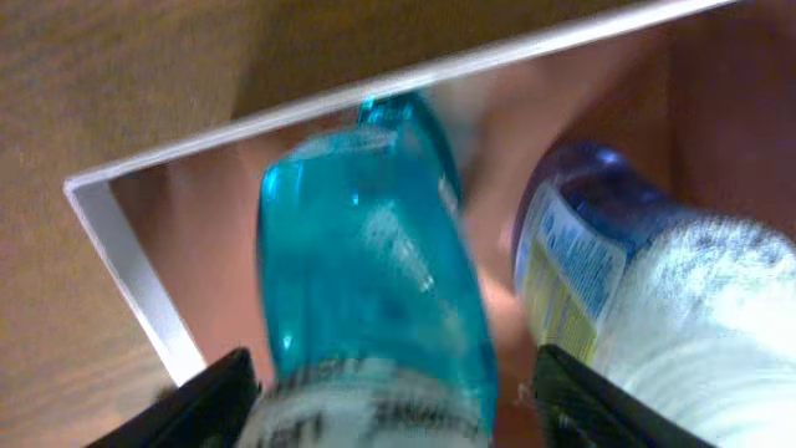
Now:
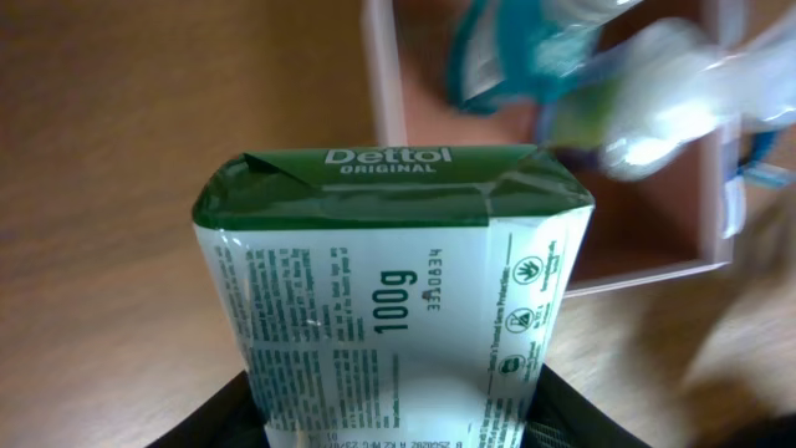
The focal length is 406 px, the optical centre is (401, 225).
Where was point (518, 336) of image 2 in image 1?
moved
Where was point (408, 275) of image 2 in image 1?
moved
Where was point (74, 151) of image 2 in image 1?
out of view
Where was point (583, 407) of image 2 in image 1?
on the gripper
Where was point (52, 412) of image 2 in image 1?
out of view
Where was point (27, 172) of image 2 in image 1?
out of view
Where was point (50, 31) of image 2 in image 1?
out of view
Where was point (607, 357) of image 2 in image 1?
out of view
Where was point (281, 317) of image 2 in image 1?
moved
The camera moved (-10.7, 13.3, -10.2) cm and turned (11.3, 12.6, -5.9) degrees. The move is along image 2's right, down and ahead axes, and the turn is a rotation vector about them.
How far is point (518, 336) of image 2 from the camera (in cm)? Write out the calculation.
Same point in image 1: it moved, so can't triangulate
Depth ~ 6.5 cm
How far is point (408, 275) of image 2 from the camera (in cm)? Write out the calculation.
Same point in image 1: it moved, so can't triangulate
Depth ~ 5.8 cm
